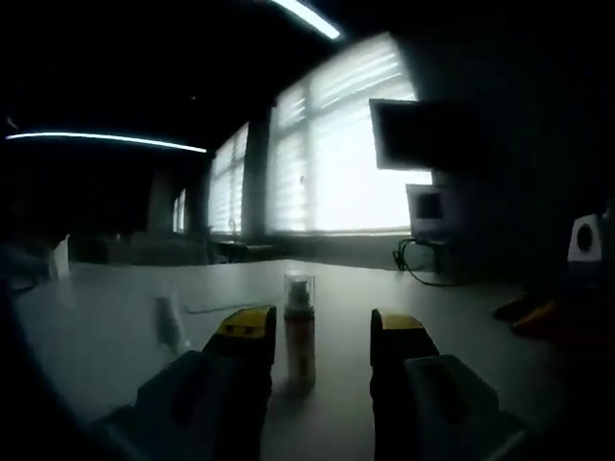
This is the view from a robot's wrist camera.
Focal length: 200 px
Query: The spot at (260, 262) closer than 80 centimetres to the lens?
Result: no
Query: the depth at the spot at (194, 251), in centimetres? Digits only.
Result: 102.1
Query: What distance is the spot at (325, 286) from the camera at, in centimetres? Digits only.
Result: 59.2
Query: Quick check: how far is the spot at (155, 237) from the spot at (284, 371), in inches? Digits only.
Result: 42.1
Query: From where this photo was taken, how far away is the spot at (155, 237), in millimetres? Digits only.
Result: 895
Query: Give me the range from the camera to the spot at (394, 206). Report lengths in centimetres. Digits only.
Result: 123.2
